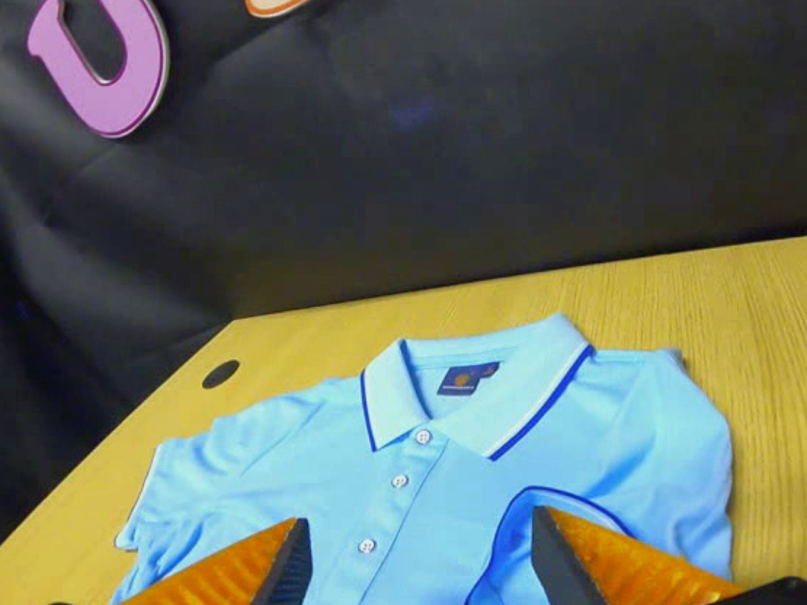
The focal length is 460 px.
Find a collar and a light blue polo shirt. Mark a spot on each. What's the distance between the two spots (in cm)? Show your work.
Collar: at (537, 349), depth ≈ 31.2 cm
Light blue polo shirt: at (452, 444), depth ≈ 27.0 cm
Offset in the image plane ≈ 8.8 cm
Depth offset = 31.2 - 27.0 = 4.2 cm
Straight-line distance = √(offset in the image plane² + depth offset²) = √(8.8² + 4.2²) = 9.8 cm
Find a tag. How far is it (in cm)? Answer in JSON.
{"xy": [460, 378], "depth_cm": 33.3}
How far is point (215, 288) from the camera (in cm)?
60.8
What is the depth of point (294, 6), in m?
0.308
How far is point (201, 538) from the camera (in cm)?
27.4
